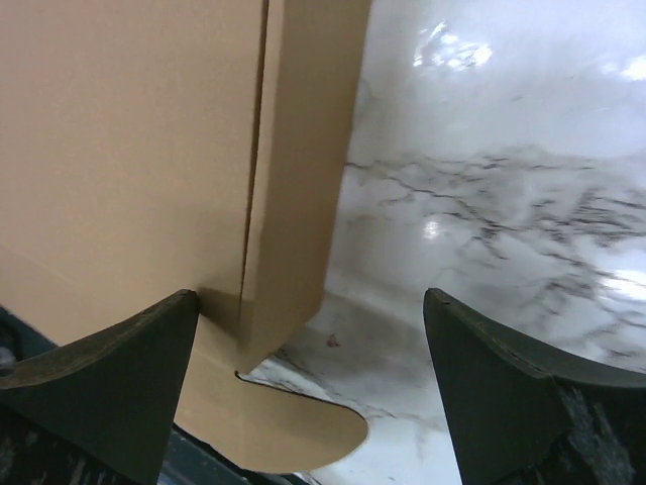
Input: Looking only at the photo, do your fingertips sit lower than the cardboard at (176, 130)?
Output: yes
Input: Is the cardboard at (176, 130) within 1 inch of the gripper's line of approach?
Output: no
